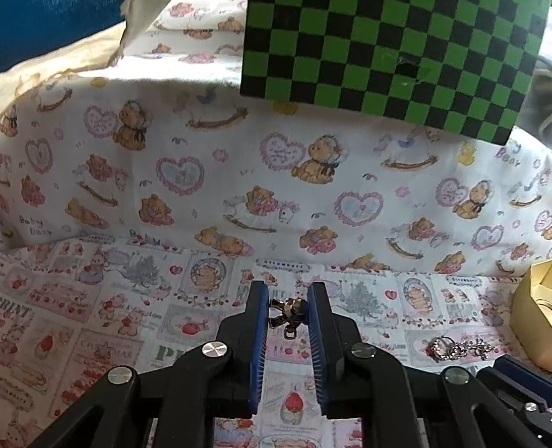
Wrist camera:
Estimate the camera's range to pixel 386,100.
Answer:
15.2 centimetres
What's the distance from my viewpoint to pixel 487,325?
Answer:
21.7 centimetres
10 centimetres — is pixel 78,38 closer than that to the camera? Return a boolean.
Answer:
False
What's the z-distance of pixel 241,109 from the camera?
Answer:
18.1 centimetres
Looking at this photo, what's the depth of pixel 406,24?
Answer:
12.2 centimetres
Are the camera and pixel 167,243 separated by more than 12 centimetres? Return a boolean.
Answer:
True
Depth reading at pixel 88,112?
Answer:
18.2 centimetres
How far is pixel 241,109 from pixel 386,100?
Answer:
8.7 centimetres
